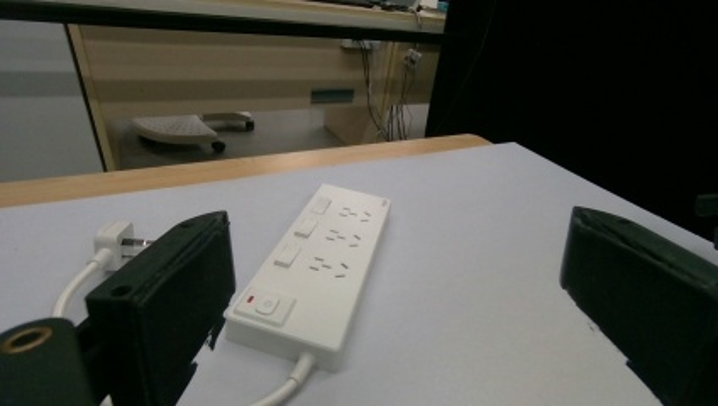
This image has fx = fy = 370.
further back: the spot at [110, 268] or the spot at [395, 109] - the spot at [395, 109]
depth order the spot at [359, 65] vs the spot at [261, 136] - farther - the spot at [261, 136]
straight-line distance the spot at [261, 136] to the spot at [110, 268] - 1.91 metres
